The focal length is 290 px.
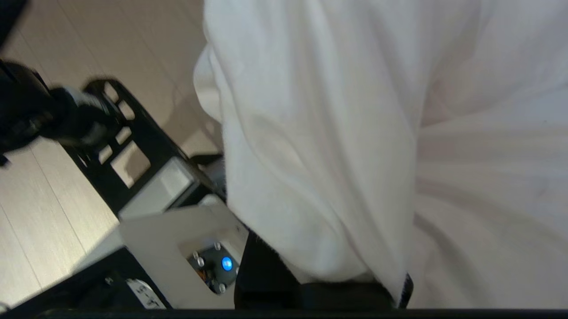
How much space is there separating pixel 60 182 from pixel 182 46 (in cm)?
71.6

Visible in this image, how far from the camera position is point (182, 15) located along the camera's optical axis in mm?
1112

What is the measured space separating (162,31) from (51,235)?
909 millimetres

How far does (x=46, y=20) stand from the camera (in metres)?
1.325

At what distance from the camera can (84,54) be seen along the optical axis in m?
1.252

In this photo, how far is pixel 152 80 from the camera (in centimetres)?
113.7

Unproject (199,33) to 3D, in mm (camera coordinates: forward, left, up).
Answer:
(1088, 322, 483)

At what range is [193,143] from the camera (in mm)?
1073

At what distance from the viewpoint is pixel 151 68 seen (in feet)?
3.744

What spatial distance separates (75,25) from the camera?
1275 millimetres

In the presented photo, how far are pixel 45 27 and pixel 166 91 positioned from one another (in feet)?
2.509

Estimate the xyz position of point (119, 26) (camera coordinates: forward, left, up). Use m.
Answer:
(1.201, 0.695, 0.567)

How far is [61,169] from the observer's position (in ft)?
3.682

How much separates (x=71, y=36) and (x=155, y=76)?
0.523 m

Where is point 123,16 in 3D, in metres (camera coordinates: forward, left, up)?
(1.197, 0.676, 0.608)

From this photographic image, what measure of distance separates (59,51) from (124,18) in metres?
0.383

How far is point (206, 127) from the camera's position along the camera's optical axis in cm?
106.5
